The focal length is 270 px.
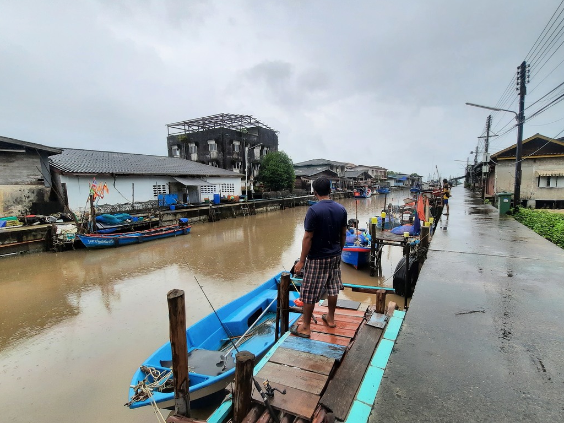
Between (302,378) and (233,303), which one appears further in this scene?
(233,303)

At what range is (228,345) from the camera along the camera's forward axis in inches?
208

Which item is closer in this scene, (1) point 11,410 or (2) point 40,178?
(1) point 11,410

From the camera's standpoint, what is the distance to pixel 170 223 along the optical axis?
64.3 feet

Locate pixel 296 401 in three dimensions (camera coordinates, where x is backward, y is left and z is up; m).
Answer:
(-2.41, -0.13, -1.70)

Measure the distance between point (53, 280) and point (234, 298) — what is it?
7144 millimetres

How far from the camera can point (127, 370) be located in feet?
17.0

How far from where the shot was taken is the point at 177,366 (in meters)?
2.67

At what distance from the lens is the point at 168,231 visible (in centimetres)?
1710

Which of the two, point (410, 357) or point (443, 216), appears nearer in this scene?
point (410, 357)

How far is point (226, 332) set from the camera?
17.4 ft

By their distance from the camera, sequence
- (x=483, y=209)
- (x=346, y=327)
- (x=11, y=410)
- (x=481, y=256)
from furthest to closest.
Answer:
1. (x=483, y=209)
2. (x=481, y=256)
3. (x=11, y=410)
4. (x=346, y=327)

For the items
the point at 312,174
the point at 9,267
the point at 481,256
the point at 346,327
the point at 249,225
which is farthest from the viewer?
the point at 312,174

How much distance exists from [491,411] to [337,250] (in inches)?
75.2

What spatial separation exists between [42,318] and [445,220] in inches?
576

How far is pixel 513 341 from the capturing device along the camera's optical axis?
2827 millimetres

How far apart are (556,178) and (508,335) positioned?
2059 cm

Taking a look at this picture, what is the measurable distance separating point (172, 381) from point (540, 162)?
23.6 metres

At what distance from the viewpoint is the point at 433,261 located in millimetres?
5680

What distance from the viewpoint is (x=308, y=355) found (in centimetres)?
304

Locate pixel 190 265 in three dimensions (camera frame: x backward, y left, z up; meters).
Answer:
(-12.12, 3.96, -2.38)

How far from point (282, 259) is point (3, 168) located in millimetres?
16236

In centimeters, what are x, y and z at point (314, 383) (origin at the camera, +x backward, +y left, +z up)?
(-261, -33, -167)
